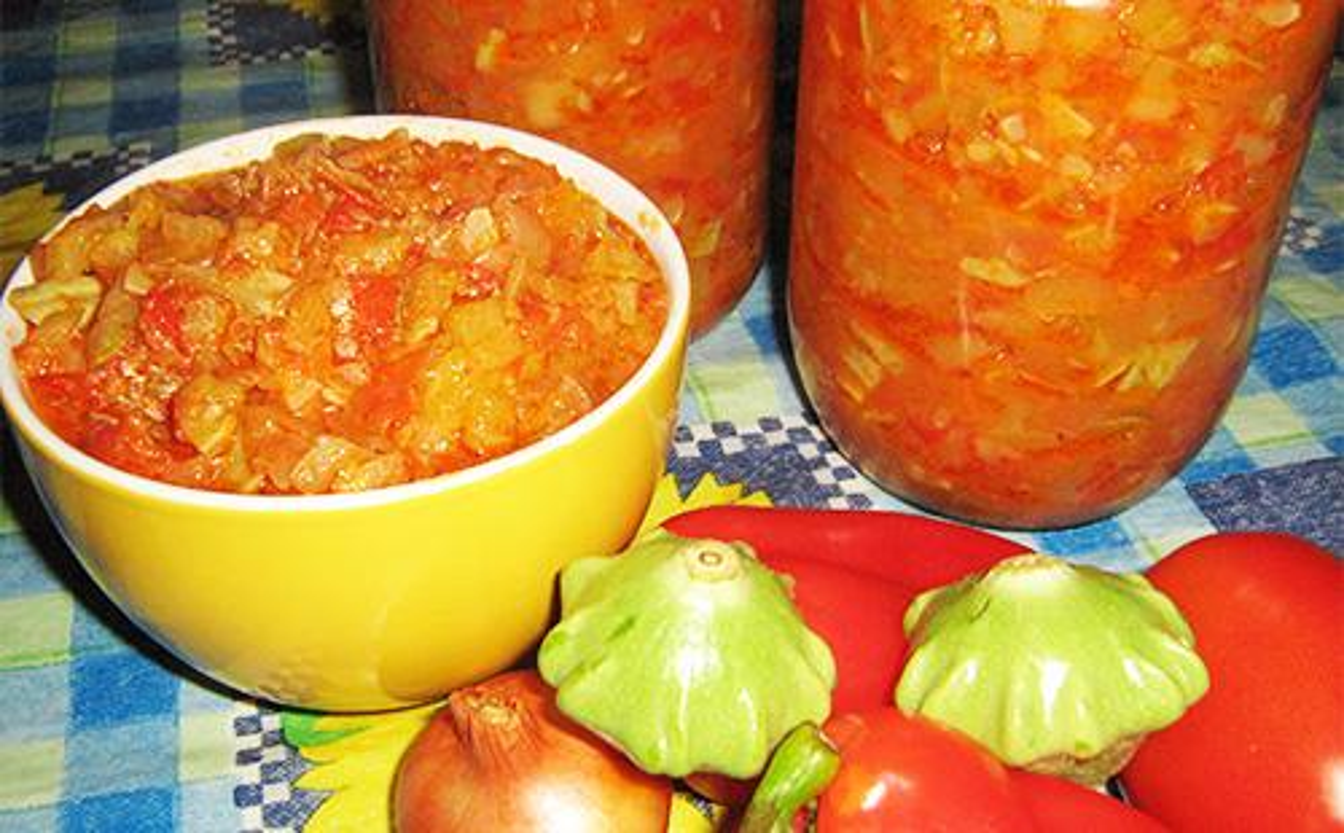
what length is the green pattypan squash located at (1052, 665)
Options: 14 millimeters | 61 millimeters | 29 millimeters
Answer:
61 millimeters
Looking at this photo, what's the depth of the green pattypan squash located at (1052, 665)?
Options: 480 millimeters | 165 millimeters | 281 millimeters | 97 millimeters
Answer:
480 millimeters
